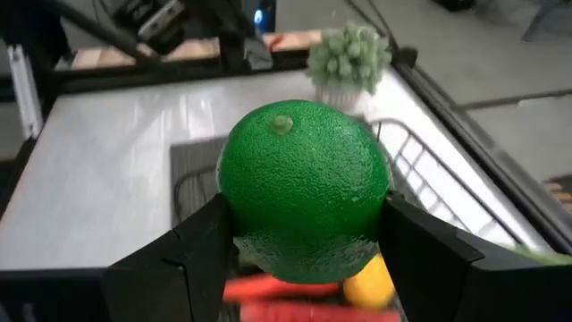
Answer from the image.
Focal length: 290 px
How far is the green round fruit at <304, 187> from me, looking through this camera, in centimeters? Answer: 9 cm
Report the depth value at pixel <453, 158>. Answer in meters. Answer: 0.49 m
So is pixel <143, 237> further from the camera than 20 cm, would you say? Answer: Yes
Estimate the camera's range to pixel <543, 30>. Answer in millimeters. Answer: 2671 mm
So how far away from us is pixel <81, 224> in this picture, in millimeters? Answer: 389 mm
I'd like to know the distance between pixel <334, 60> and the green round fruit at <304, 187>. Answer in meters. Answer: 0.44 m
